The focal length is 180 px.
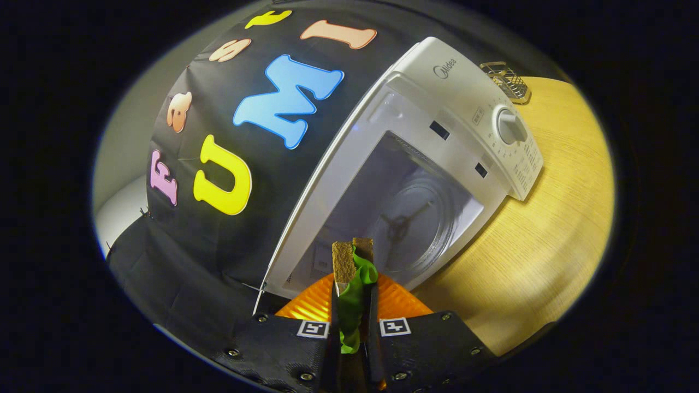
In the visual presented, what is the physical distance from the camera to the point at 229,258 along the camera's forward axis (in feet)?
2.472

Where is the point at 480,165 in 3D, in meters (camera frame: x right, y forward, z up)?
(0.137, 0.155, 0.047)

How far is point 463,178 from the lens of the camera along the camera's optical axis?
0.167 meters

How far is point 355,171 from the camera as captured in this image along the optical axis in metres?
0.149

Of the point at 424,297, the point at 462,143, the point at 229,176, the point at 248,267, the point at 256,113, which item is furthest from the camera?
the point at 248,267

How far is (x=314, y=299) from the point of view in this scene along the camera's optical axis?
0.090m

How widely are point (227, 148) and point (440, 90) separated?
0.727 m

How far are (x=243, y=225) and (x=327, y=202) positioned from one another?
0.699m

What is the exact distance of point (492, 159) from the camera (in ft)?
0.431

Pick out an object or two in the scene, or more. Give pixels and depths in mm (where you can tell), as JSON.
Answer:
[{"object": "wooden table", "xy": [546, 229]}, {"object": "small wire rack", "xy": [505, 82]}, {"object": "orange ribbed dish", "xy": [306, 305], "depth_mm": 82}, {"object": "white microwave", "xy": [464, 109], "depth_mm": 99}, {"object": "round knob", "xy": [510, 126]}]

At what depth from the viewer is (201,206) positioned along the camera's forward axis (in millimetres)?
634

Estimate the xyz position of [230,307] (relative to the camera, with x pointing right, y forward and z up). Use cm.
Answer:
(-65.4, 60.8, -63.1)

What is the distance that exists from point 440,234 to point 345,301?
0.195 metres

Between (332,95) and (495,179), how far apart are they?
1.788ft

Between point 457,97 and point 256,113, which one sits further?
point 256,113

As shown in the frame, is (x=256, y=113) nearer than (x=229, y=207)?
Yes

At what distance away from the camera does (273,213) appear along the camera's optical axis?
65.6 cm

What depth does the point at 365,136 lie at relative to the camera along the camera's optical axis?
134 mm
